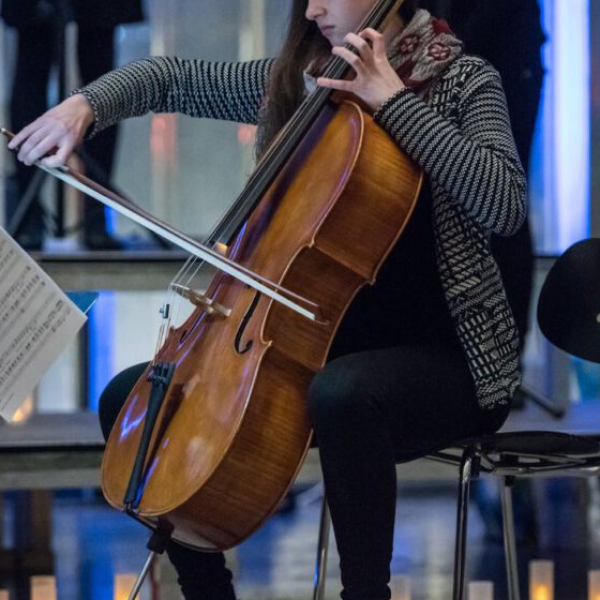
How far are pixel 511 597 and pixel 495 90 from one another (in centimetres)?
90

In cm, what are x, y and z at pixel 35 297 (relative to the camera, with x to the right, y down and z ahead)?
(-28, 0, 273)

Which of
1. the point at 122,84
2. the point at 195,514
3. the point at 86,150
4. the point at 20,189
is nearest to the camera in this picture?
the point at 195,514

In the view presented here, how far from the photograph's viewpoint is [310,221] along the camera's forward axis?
3.00 m

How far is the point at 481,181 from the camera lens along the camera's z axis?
3.03 meters

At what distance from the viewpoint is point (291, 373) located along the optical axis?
297 centimetres

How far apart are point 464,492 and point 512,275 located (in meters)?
1.43

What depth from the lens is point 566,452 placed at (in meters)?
3.47

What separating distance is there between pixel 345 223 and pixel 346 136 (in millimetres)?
127

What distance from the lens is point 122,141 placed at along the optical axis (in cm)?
1030

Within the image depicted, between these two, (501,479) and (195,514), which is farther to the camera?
(501,479)

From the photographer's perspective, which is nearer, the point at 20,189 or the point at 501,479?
the point at 501,479

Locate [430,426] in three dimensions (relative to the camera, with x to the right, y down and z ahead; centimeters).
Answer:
(16, 15, 315)

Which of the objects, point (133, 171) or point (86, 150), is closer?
point (86, 150)

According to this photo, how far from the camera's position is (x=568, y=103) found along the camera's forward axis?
844 cm

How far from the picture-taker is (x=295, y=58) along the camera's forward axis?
3520 mm

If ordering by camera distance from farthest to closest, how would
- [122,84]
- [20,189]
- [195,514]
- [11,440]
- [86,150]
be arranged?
[20,189] → [86,150] → [11,440] → [122,84] → [195,514]

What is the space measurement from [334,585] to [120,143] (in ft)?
17.2

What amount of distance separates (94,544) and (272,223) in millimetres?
3319

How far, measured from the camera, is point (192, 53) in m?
10.3

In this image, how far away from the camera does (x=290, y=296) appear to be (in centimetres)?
294

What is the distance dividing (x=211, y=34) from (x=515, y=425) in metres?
5.15

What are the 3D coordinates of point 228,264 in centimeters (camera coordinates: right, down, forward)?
(-8, -4, 297)
